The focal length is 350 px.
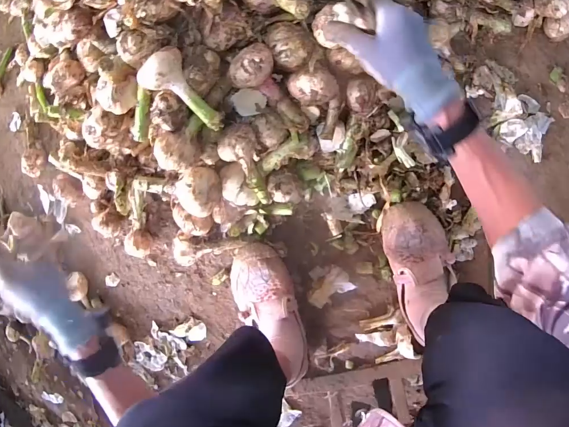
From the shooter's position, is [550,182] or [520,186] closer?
[520,186]

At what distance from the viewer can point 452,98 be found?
0.268 m

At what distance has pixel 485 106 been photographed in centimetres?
46.7

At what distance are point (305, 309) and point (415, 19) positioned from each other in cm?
44.4

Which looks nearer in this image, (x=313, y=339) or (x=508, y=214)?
(x=508, y=214)

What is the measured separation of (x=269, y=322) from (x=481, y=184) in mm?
345

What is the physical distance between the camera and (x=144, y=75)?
323mm

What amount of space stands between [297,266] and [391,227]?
0.510 ft

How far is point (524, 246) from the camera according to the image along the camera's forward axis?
262mm

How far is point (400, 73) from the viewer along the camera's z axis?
27.4 centimetres

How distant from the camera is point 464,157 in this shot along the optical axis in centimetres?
28.2

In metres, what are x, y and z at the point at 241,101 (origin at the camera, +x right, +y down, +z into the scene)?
(-0.053, -0.130, 0.398)

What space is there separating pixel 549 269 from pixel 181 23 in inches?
17.59

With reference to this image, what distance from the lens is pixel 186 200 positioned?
1.421 feet

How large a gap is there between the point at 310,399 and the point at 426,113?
0.562m

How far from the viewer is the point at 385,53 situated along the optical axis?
0.902 feet

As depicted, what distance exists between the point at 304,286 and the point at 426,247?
0.643 ft

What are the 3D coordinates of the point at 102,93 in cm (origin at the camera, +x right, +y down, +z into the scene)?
(-21.7, -13.0, 35.1)

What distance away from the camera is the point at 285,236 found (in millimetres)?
532

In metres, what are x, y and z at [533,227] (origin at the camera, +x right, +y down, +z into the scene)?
(0.222, 0.019, 0.259)
